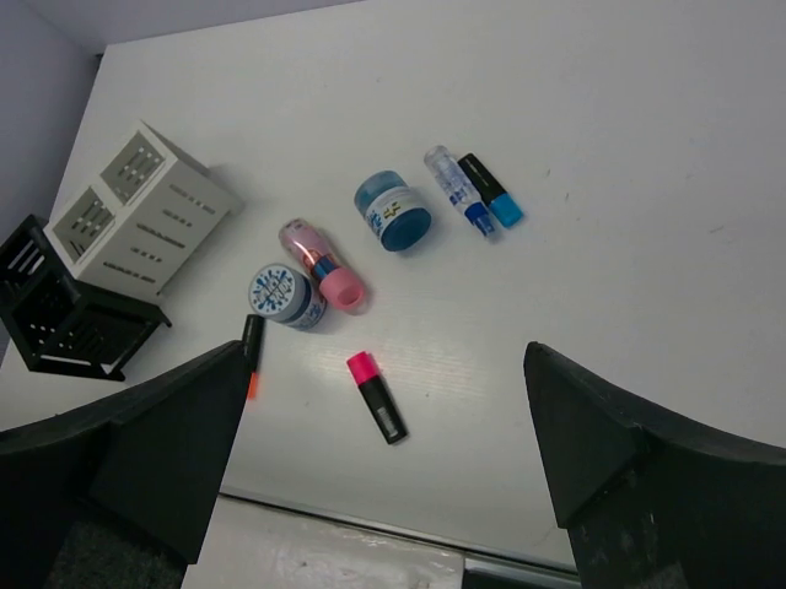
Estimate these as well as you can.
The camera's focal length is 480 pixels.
tool tip to the pink tube at <322, 264>, distance please
In cm, please.
42.8 centimetres
